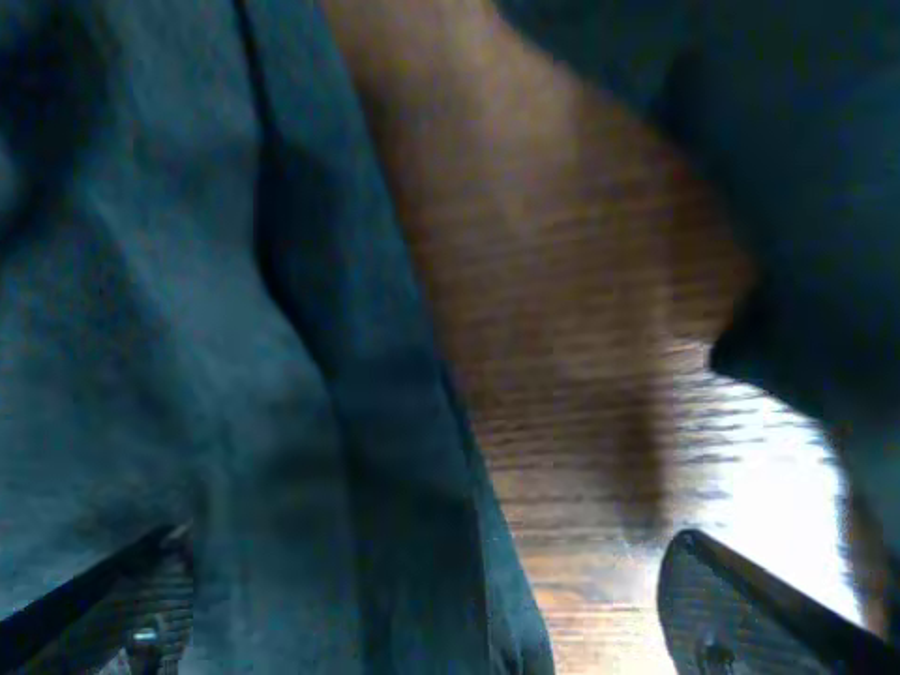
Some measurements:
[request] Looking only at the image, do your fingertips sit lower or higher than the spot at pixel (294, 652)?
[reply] higher
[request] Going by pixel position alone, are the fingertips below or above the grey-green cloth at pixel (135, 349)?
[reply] below
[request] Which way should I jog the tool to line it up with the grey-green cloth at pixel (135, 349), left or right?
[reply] left
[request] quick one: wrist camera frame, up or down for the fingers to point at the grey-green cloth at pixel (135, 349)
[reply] up
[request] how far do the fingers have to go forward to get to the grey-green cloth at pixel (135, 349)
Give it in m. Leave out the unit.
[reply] 0.031
